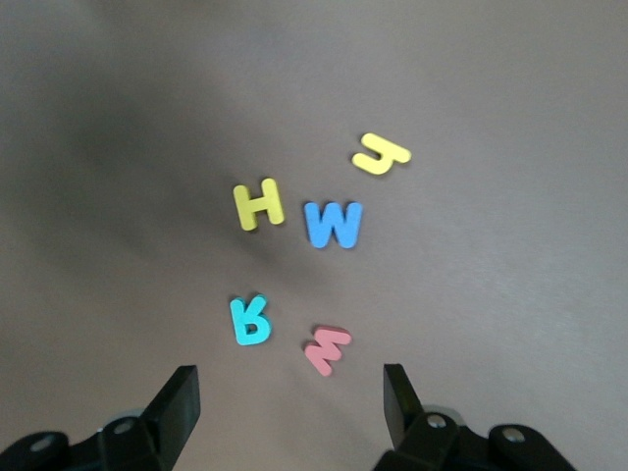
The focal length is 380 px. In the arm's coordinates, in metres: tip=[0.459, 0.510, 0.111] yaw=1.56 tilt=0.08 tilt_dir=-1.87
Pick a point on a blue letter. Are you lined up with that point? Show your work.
Blue letter: at (335, 221)
Spot straight below the gripper: (311, 305)
Error right in the picture ~ 0.017 m
Error up in the picture ~ 0.060 m
Picture right, in the arm's axes = (cos(yaw), sin(yaw)) = (cos(1.56), sin(1.56)) = (0.011, 1.000)
Picture up, in the arm's axes = (-sin(yaw), cos(yaw)) = (-1.000, 0.011)
Move = error right * picture right + error up * picture up = 0.017 * (0.011, 1.000) + 0.060 * (-1.000, 0.011) = (-0.060, 0.018) m
Target = tip + move = (0.459, 0.510) + (-0.060, 0.018) = (0.399, 0.528) m
Distance to move = sqrt((-0.060)**2 + 0.018**2) = 0.063 m
Lined up (within 0.02 m)? 0.063 >= 0.02, so no
